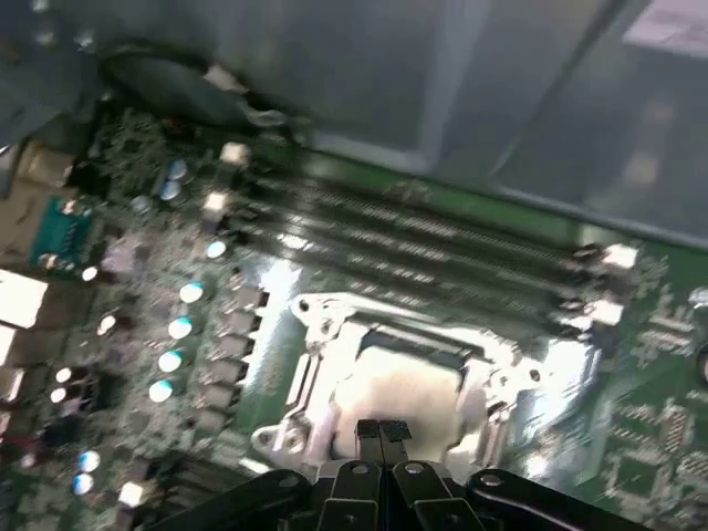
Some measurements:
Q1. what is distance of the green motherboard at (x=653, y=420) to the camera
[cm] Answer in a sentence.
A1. It's 16.6 cm away.

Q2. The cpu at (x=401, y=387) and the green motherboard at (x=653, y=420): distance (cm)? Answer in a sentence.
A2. I get 9.8 cm.

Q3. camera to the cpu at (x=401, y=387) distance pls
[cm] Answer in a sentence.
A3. That's 16.9 cm.

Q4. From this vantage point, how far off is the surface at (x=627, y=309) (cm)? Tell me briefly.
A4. 17.0 cm.

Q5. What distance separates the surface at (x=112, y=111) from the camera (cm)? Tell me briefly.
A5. Estimated at 19.7 cm.

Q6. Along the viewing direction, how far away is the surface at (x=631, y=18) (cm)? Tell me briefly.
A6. Looks like 7.2 cm.

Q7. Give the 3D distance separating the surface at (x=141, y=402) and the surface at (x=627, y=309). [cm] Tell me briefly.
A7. ~20.3 cm

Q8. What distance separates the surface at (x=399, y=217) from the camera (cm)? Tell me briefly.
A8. 18.0 cm from the camera.

